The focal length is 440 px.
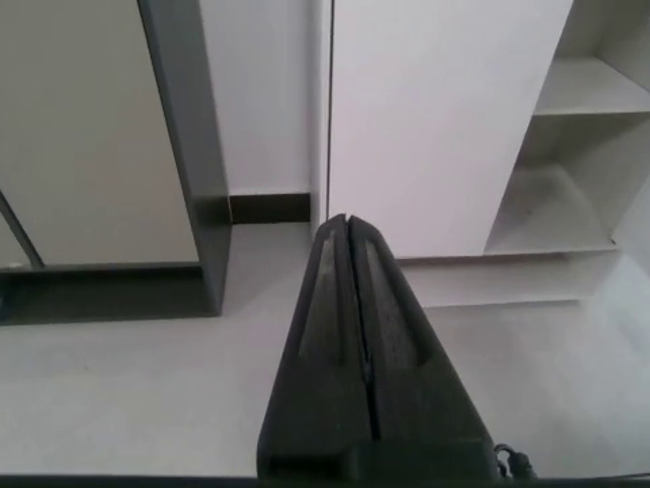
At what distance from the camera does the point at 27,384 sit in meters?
0.735

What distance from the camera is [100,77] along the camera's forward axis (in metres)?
0.532

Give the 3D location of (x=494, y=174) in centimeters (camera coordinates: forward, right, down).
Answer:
(66.4, 25.1, -10.3)

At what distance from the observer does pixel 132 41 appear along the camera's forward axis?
0.508m

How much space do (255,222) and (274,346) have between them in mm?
346

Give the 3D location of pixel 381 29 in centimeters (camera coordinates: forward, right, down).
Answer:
(52.3, 6.5, -25.1)

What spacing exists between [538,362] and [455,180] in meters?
0.376

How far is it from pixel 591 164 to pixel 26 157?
0.942 m

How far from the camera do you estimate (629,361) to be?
801 millimetres

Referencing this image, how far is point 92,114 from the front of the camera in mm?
560

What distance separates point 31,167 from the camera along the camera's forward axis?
1.968 ft

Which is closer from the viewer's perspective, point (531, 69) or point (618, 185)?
point (531, 69)

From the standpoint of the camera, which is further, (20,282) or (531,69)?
(20,282)

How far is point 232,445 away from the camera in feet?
2.233

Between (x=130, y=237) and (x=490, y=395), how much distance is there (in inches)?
25.37

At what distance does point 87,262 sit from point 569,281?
2.948ft

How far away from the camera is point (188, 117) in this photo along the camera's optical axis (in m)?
0.654

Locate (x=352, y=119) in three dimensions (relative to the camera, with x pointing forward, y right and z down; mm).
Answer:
(599, 36, -166)

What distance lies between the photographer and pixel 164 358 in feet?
2.564

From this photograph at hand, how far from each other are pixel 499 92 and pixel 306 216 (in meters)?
0.555
